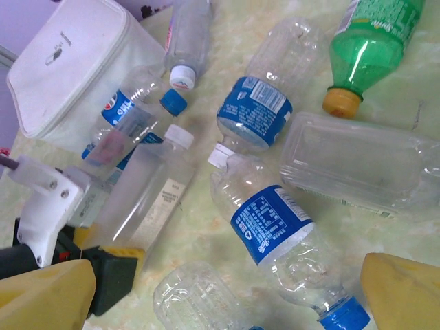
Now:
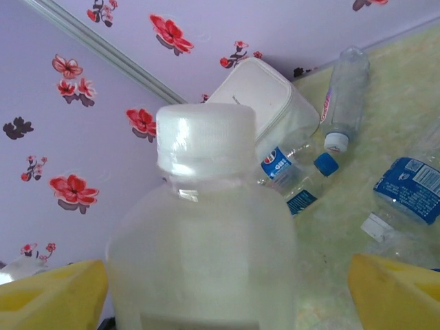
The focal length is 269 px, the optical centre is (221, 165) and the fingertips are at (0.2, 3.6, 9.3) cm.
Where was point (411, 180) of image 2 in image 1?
[248, 98]
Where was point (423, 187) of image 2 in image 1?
[260, 104]
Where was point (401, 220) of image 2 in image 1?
[245, 145]
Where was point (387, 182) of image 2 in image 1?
[227, 104]
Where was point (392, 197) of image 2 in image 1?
[233, 119]
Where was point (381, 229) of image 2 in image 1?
[225, 157]
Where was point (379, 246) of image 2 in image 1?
[223, 174]
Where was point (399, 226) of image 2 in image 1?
[244, 152]
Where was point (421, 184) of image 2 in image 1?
[258, 101]
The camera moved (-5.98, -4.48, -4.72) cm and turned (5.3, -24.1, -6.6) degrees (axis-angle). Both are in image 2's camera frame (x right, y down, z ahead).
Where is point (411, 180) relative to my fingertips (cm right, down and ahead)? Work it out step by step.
Same point in image 1: (248, 98)
Lens distortion: small
With the camera's turn undone = (248, 98) rotated by (-5.3, 24.1, 6.6) degrees = (381, 127)
Parallax in y = 127 - 180 = -53 px
Pixels from centre = 127 - 165 = -38 px
Depth = (focal length · move down - pixels from centre · move ahead) / parallax = (269 · (-4.48) - (-38) · (-4.72)) / (-53) = (-1205.12 - 179.36) / (-53) = -1384.48 / (-53) = 26.1 cm
Right of the camera ≈ 18.6 cm
Down from the camera ≈ 1.5 cm
From the fingertips = (right, down, depth) - fingertips = (18.6, 1.5, 26.1) - (0.2, 3.6, 9.3) = (18.4, -2.1, 16.8) cm
If I closed now, would that point be between the fingertips? no
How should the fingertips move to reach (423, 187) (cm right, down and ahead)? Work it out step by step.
Same point in image 1: (260, 104)
Lens distortion: small
With the camera's turn undone = (260, 104) rotated by (-5.3, 24.1, 6.6) degrees = (396, 135)
Parallax in y = 135 - 187 = -52 px
Pixels from centre = 135 - 165 = -30 px
Depth = (focal length · move down - pixels from centre · move ahead) / parallax = (269 · (-4.48) - (-30) · (-4.72)) / (-52) = (-1205.12 - 141.6) / (-52) = -1346.72 / (-52) = 25.9 cm
Right of the camera ≈ 19.7 cm
Down from the camera ≈ 2.1 cm
From the fingertips = (right, down, depth) - fingertips = (19.7, 2.1, 25.9) - (0.2, 3.6, 9.3) = (19.5, -1.5, 16.6) cm
If I closed now, would that point be between the fingertips? no
